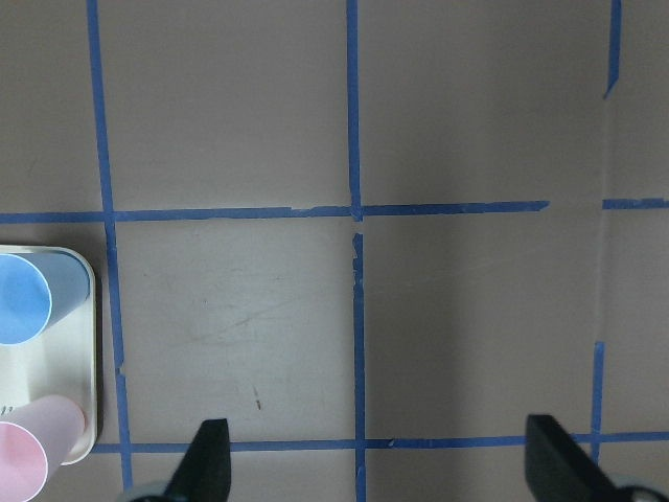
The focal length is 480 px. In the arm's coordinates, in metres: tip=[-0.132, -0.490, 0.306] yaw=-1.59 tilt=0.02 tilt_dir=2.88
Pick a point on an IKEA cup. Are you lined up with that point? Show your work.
IKEA cup: pixel (40, 303)
Where the gripper would land: (351, 271)
Gap right in the image ≈ -0.301 m
Gap up in the image ≈ -0.024 m
Image right, in the arm's axes = (cos(yaw), sin(yaw)) = (cos(-1.59), sin(-1.59)) = (-0.019, -1.000)
Image up, in the arm's axes = (-sin(yaw), cos(yaw)) = (1.000, -0.019)
Move = gap right * image right + gap up * image up = -0.301 * (-0.019, -1.000) + (-0.024) * (1.000, -0.019) = (-0.018, 0.301) m
Goal = tip + move = (-0.132, -0.490) + (-0.018, 0.301) = (-0.150, -0.189) m
Length of the move = sqrt((-0.018)^2 + 0.301^2) = 0.302 m
Lined up (within 0.02 m)? 0.302 >= 0.02, so no
